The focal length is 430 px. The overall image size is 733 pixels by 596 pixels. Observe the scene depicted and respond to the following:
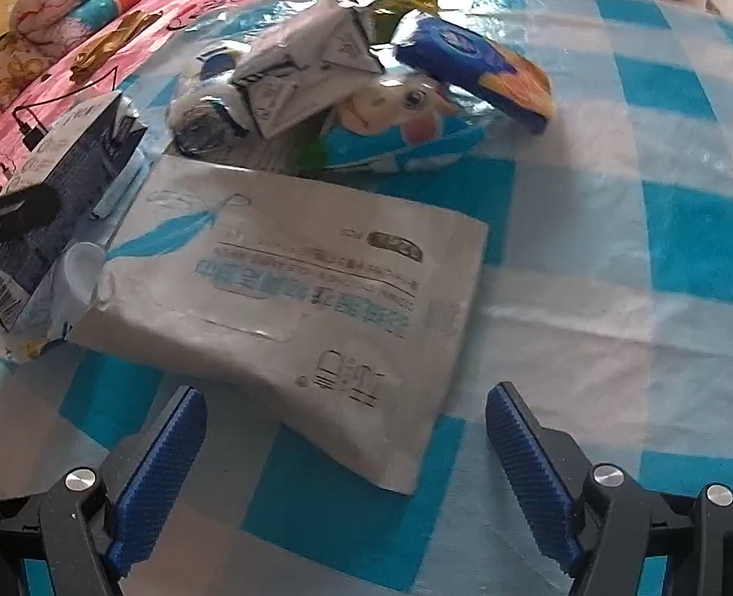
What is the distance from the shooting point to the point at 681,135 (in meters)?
0.156

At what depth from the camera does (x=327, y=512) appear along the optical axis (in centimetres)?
11.7

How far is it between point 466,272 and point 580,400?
5.6 centimetres

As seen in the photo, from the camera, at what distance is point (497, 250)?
0.150m

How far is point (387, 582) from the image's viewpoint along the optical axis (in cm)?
10.3

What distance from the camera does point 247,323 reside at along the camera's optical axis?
0.119m

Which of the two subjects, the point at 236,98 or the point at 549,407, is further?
the point at 236,98

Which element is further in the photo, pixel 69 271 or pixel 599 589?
pixel 69 271

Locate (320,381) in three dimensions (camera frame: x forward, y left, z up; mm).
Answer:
(113, 12, -22)

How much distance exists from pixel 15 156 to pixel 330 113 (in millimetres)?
1098

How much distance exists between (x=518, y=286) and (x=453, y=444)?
0.058 m

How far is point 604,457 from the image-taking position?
10.6 cm

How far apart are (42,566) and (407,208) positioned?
0.218 meters

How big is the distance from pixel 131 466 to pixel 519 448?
0.085m

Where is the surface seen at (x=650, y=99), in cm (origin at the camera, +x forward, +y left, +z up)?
(17.2, -15.2, 10.2)

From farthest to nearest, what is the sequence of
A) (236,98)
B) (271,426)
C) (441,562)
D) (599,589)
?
(236,98) > (271,426) > (441,562) > (599,589)

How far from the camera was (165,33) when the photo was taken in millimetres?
796

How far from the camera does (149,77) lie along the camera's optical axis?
1.068 ft

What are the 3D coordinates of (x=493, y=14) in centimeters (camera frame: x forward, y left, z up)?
(24.5, -9.2, 19.8)

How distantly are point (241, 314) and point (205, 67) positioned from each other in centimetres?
16.8

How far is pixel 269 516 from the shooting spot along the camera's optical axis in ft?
0.394

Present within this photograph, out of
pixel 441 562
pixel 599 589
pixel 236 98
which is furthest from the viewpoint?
pixel 236 98
